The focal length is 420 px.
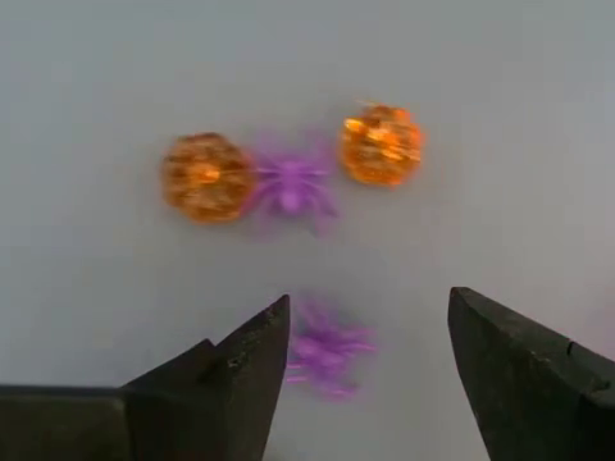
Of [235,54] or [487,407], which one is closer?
[487,407]

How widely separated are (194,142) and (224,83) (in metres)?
0.022

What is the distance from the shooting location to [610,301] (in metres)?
0.142

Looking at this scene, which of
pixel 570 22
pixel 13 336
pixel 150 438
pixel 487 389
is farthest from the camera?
pixel 570 22

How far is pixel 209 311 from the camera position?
11.6 centimetres

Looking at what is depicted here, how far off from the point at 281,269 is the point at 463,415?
0.076m

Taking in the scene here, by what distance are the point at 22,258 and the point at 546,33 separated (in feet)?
0.569

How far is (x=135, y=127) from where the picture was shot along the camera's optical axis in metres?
0.113

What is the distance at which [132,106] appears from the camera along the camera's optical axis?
0.113m

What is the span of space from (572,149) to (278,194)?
0.103 meters

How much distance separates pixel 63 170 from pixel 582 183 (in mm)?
162

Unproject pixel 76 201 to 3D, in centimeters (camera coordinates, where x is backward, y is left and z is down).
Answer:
(-11.0, 6.0, -0.8)

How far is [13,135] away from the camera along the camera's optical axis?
0.352 ft

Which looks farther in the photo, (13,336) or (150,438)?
(13,336)

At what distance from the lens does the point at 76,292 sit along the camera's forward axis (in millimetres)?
110

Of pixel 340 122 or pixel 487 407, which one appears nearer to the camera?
pixel 487 407

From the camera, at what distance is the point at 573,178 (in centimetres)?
13.9

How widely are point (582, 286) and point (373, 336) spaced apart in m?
0.078

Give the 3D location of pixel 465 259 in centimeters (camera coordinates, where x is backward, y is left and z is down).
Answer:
(-13.1, -5.1, 0.9)

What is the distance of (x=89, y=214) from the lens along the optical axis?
11.0 cm

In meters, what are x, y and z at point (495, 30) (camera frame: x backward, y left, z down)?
(-0.134, -0.062, -0.066)

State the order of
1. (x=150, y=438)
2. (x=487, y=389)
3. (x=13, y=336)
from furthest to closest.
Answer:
(x=13, y=336) > (x=487, y=389) > (x=150, y=438)

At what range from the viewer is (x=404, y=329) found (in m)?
0.127
